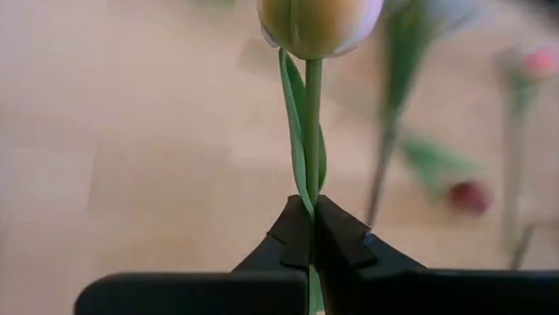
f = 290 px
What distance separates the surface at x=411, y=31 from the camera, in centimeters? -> 36.5 cm
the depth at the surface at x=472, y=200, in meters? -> 0.402 m
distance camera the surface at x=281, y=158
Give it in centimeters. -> 27.3 cm
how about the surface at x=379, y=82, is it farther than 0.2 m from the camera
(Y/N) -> Y
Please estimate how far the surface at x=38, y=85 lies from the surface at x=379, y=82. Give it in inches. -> 12.4 in
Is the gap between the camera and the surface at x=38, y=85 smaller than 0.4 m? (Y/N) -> Y
